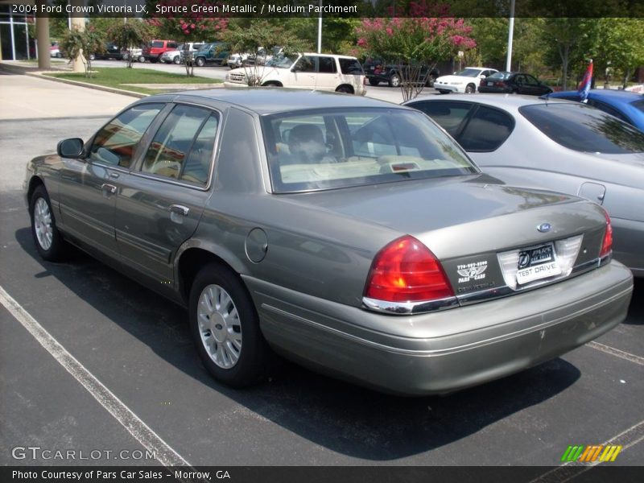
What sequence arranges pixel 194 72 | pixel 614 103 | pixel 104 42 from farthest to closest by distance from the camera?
pixel 194 72 → pixel 104 42 → pixel 614 103

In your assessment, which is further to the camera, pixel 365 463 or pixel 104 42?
pixel 104 42

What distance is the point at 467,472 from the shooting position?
3.17m

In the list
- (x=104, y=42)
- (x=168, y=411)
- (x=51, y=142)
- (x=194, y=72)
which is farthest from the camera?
(x=194, y=72)

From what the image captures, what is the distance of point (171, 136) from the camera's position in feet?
15.1

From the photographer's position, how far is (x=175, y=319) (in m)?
5.02

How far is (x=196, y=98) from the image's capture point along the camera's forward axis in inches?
180

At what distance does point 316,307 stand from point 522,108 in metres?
3.73

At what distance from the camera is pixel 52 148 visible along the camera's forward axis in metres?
13.2

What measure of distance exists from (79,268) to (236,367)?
287cm

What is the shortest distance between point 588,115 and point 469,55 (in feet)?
131

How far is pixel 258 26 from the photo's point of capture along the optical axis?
27688mm

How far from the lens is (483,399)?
388 cm

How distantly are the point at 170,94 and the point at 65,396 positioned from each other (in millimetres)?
2204

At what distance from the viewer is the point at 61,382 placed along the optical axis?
397 cm

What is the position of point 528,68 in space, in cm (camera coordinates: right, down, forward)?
(1363, -1145, 4581)

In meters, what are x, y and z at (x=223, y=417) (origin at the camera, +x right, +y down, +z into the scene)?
(-0.52, 0.92, 3.63)

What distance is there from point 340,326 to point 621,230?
109 inches

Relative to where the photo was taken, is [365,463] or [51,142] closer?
[365,463]

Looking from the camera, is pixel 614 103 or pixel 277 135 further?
pixel 614 103

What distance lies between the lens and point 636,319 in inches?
208

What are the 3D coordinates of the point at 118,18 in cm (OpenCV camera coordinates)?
(-1281, -1402, 4372)

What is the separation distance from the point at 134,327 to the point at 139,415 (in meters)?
1.29
